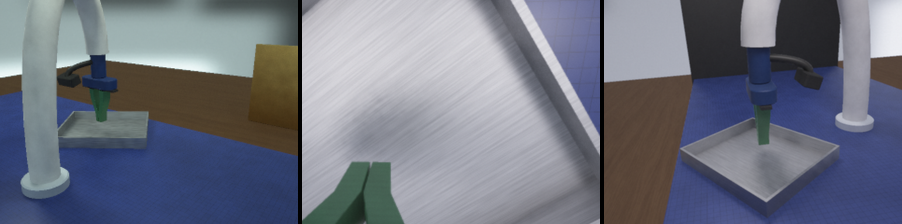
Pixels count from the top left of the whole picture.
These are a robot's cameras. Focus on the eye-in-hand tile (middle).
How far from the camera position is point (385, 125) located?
0.511ft

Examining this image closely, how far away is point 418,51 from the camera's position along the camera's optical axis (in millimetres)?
144

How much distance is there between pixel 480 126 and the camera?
166 millimetres

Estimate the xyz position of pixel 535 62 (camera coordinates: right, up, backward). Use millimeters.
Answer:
(45, 28, -144)

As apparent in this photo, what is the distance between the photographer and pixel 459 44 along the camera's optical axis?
0.146m

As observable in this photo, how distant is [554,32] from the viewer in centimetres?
15.6

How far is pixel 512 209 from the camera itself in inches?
7.53

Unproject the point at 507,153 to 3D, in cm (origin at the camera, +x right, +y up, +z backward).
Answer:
(3.7, -2.8, -17.5)

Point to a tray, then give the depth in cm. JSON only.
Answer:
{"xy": [401, 90], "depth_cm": 15.0}

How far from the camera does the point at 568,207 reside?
185 millimetres

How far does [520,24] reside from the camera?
128 mm

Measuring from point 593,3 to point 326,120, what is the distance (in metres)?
0.175
